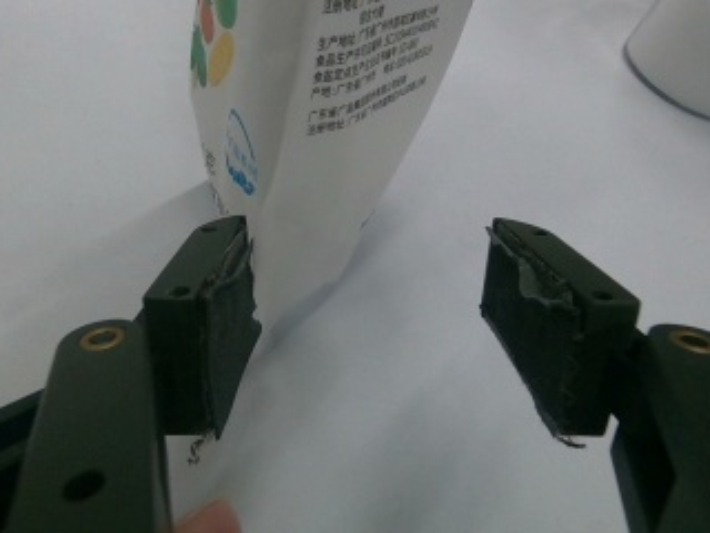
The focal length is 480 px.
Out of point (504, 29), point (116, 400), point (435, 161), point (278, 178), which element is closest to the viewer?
point (116, 400)

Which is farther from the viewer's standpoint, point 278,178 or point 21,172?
point 21,172

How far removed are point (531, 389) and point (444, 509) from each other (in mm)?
44

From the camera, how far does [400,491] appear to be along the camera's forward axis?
0.378 feet

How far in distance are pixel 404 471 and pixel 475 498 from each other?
19 mm

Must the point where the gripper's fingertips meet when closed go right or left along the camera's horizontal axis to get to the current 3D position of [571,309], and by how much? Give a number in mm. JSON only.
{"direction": "right", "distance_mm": 34}

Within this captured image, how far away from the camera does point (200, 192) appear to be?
150 millimetres

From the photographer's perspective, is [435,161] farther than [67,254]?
Yes

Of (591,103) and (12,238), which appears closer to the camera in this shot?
(12,238)

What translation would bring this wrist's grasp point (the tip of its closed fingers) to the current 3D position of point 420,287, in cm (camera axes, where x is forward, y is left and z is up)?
(4.3, -1.9, -1.1)

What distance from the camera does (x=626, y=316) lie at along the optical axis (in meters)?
0.08

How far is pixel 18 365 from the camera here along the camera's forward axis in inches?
4.28

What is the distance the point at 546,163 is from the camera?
0.20 meters

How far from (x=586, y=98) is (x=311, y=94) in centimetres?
20.5

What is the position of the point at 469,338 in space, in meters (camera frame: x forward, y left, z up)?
(0.144, -0.034, -0.021)

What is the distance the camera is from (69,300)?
120 millimetres

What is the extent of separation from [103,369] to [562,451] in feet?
0.39

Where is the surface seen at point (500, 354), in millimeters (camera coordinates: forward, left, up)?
(144, -43, -26)

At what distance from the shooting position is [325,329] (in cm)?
13.4

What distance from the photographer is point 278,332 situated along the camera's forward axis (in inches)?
5.12

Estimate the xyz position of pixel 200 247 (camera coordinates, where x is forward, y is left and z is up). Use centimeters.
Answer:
(8.6, 2.8, 0.3)

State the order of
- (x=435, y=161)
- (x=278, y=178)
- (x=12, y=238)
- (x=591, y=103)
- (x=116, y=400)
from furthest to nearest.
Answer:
(x=591, y=103)
(x=435, y=161)
(x=12, y=238)
(x=278, y=178)
(x=116, y=400)

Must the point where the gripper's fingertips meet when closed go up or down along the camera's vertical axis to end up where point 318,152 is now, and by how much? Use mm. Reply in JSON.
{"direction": "up", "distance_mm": 19}

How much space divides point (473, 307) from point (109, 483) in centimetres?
12.0

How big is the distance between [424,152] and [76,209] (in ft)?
0.40

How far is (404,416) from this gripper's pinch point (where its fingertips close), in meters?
0.05

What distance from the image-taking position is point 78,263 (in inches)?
4.98
